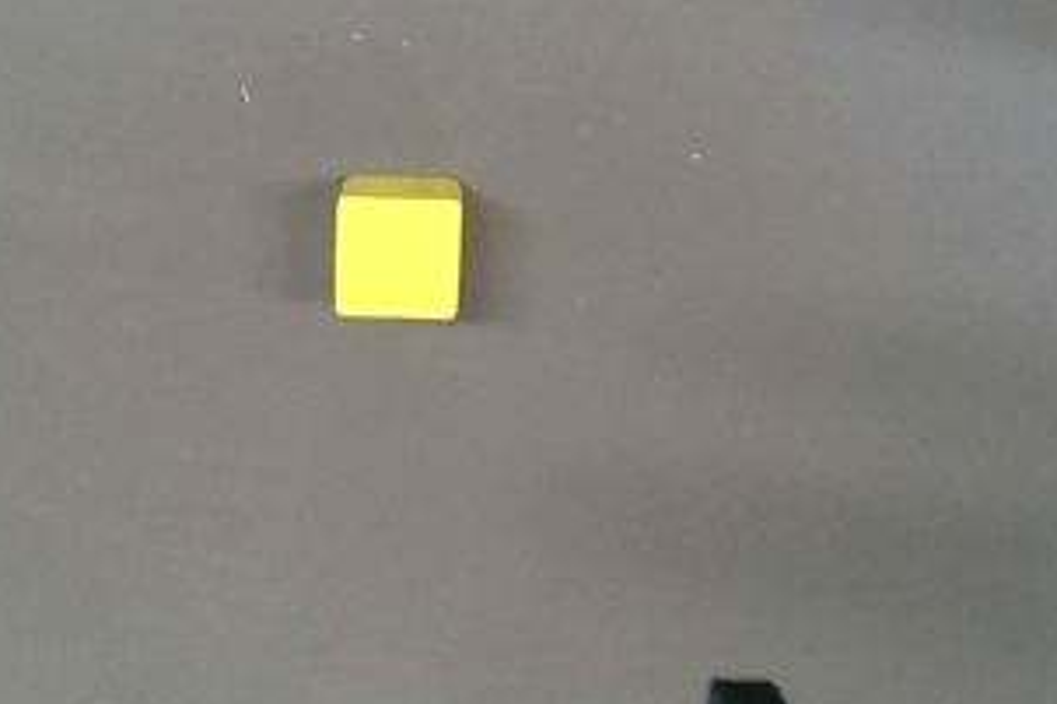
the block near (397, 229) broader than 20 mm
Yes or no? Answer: yes
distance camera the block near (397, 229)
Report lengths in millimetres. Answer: 540
